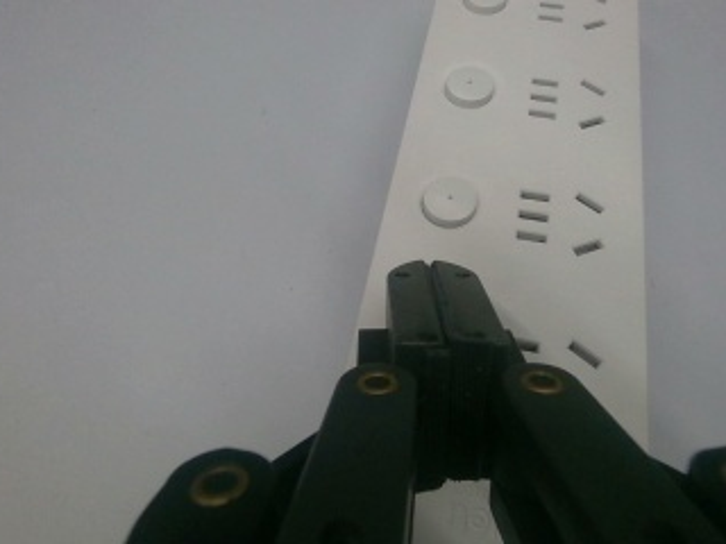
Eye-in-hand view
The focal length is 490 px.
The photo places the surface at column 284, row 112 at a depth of 8 in.
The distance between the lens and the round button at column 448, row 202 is 5 in.
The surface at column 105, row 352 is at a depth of 6 in.
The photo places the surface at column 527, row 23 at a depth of 6 in.
